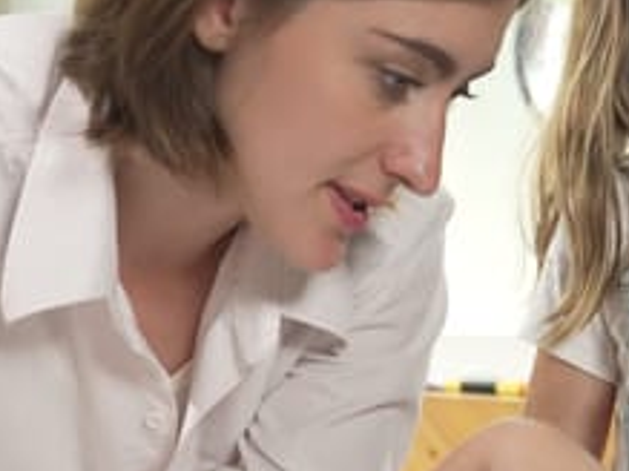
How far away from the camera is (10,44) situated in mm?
1231

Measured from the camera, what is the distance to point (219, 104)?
3.87 feet

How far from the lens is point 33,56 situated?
123cm

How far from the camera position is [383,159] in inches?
43.5

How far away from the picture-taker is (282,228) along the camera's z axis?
1153 millimetres

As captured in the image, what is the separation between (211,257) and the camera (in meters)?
1.34

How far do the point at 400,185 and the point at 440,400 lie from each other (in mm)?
1366

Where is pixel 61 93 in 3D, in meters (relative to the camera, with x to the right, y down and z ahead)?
(-0.16, -0.09, 1.20)

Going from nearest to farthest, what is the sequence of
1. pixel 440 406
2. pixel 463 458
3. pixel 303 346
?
pixel 463 458 → pixel 303 346 → pixel 440 406

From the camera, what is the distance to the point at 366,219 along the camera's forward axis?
1193 millimetres

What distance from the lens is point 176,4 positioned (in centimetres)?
113

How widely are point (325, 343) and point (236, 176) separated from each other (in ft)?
0.47

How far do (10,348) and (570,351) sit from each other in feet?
1.41

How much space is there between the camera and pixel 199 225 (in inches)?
50.4

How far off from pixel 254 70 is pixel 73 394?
257mm

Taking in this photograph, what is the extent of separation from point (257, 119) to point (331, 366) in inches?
7.7

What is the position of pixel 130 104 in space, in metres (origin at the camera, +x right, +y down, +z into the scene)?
(-0.12, -0.08, 1.17)

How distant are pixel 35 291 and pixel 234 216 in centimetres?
18

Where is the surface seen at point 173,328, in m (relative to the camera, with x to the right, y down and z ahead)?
(-0.10, 0.07, 1.30)

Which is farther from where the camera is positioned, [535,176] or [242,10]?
[535,176]

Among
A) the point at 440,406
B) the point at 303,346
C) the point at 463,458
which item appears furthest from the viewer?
the point at 440,406

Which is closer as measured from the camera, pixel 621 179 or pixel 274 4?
pixel 274 4

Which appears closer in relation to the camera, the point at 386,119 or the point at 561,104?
the point at 386,119
